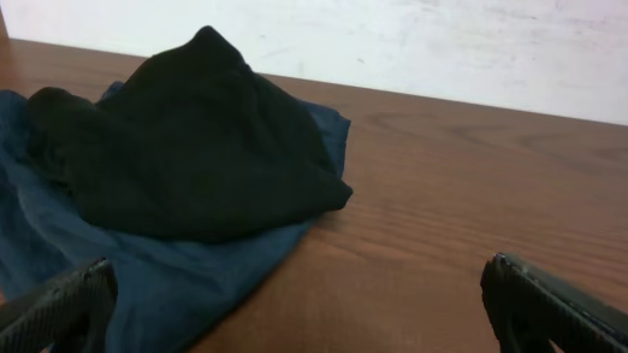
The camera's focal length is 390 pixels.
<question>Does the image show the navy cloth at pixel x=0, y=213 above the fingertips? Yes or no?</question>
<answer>Yes</answer>
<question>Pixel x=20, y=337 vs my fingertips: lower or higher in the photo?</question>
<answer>Lower</answer>
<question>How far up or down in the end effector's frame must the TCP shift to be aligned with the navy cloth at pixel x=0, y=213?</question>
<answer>Down by 8.3 cm</answer>
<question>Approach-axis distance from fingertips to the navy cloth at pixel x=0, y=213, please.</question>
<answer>Roughly 13.2 cm</answer>
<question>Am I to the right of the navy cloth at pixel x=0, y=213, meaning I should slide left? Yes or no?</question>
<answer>Yes</answer>
